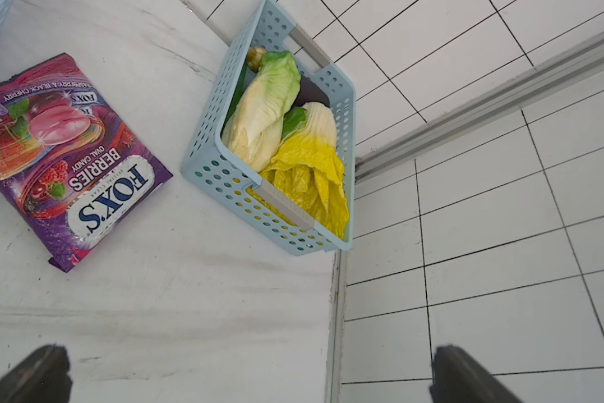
Compute the distance between the fingertips and the basket at pixel x=211, y=168. Measure in cm. Digits only.
30.5

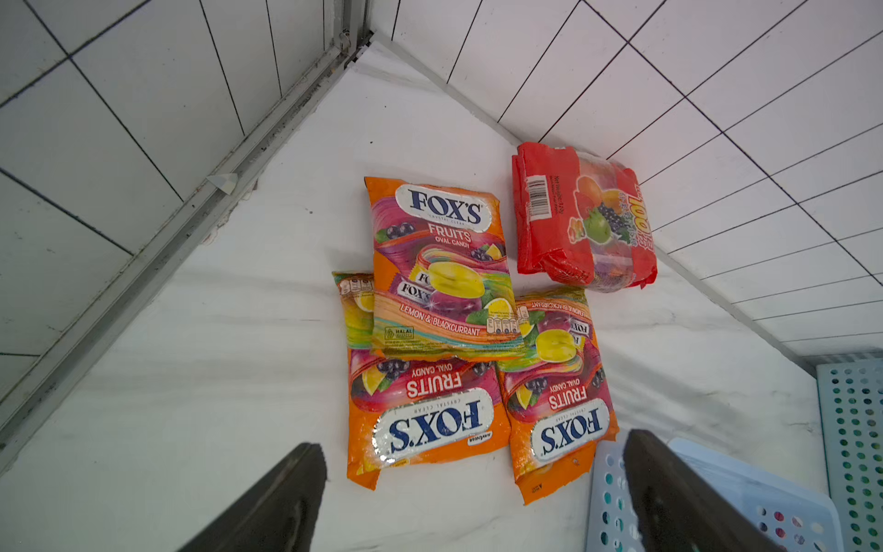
Compute the distance between the fingertips and the marble. Measure in cm. Digits only.
20.4

